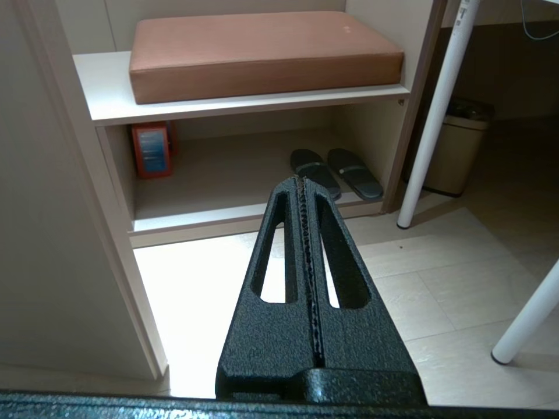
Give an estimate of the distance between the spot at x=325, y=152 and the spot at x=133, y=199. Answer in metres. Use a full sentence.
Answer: The Euclidean distance from the spot at x=325, y=152 to the spot at x=133, y=199 measures 0.72 meters.
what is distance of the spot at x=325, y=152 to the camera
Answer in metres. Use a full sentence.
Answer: Looking through the camera, the spot at x=325, y=152 is about 1.45 meters away.
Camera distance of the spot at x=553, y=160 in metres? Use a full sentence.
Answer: Seen from the camera, the spot at x=553, y=160 lies at a depth of 1.56 meters.
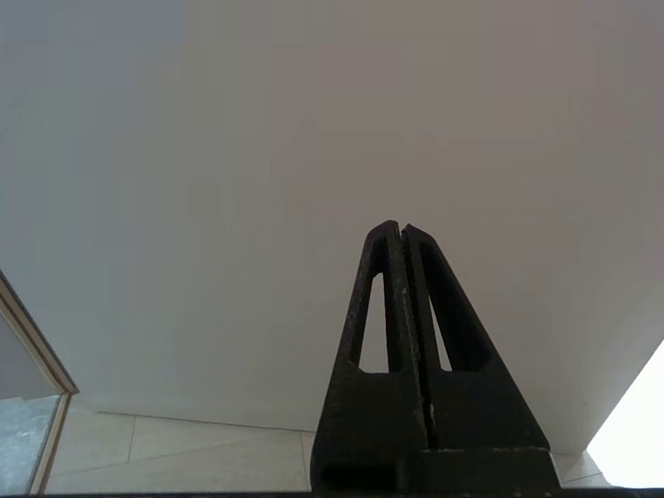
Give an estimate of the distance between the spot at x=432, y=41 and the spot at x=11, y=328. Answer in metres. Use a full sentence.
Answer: The Euclidean distance from the spot at x=432, y=41 to the spot at x=11, y=328 measures 0.82 meters.
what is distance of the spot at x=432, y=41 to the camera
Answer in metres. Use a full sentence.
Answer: Looking through the camera, the spot at x=432, y=41 is about 0.39 meters away.
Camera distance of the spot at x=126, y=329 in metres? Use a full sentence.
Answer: Seen from the camera, the spot at x=126, y=329 lies at a depth of 0.73 meters.
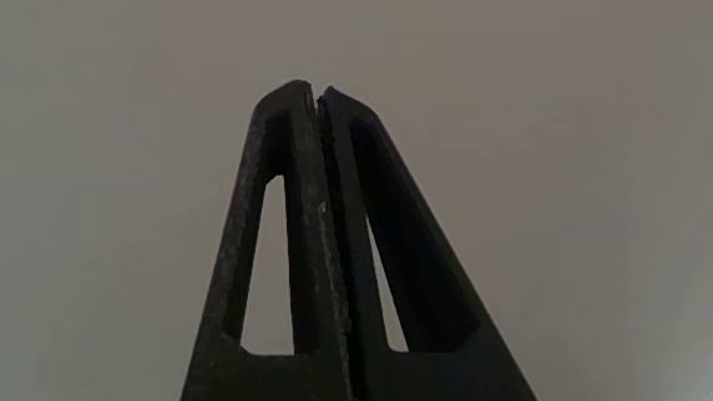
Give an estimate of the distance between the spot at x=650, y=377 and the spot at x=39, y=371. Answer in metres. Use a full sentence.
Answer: The Euclidean distance from the spot at x=650, y=377 to the spot at x=39, y=371 measures 0.54 meters.
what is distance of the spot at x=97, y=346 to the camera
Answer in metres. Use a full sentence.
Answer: Looking through the camera, the spot at x=97, y=346 is about 0.72 meters away.
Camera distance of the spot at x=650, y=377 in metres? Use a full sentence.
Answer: Seen from the camera, the spot at x=650, y=377 lies at a depth of 0.73 meters.
